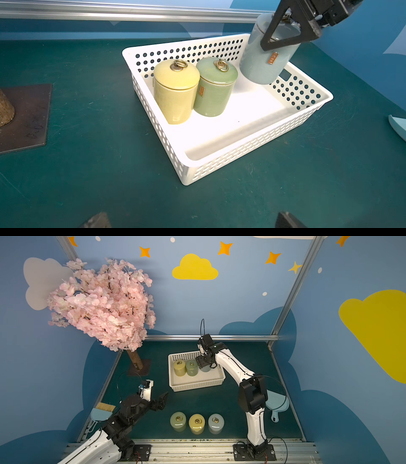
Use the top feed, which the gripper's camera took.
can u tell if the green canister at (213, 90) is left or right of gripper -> right
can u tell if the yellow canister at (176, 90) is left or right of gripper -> left
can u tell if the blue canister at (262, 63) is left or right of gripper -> right
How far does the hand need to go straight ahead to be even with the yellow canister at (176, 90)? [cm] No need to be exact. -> around 20 centimetres
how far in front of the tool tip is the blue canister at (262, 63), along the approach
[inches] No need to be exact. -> around 9 inches
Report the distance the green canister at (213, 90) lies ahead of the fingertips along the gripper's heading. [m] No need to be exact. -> around 0.23 metres
